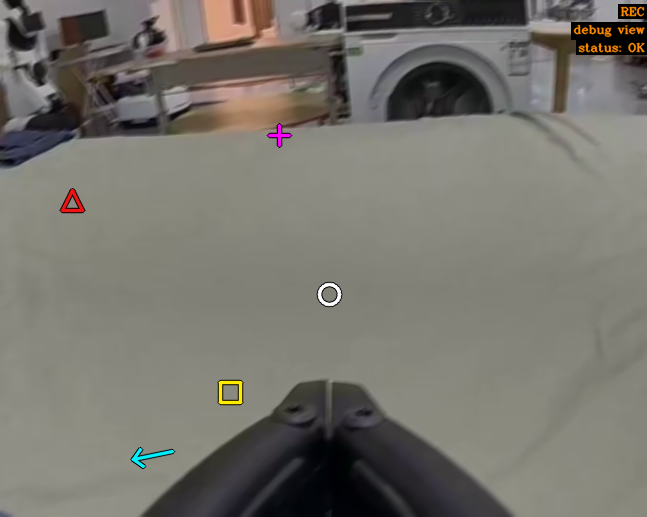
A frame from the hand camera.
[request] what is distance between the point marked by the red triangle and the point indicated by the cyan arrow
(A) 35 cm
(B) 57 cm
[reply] B
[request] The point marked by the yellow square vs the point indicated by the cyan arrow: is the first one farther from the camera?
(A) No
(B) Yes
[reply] B
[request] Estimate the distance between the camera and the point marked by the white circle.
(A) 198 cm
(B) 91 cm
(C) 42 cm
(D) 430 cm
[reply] C
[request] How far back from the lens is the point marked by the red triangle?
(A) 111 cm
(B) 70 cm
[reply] B
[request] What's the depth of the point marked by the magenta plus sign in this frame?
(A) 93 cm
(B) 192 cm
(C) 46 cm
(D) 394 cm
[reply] A
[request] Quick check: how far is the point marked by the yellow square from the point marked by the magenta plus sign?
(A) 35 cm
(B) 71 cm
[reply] B
